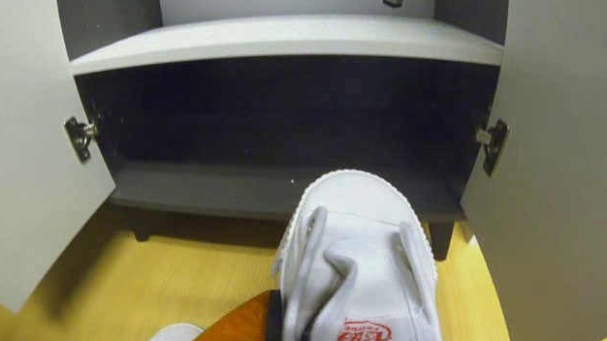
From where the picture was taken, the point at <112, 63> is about 10.0 in away.
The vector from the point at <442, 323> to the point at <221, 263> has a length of 12.5 in.
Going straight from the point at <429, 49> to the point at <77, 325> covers 22.2 in.
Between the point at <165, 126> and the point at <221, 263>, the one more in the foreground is the point at <221, 263>.
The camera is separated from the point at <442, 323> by 12.6 in.
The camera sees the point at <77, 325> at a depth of 11.6 in.
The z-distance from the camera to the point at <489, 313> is 12.5 in.
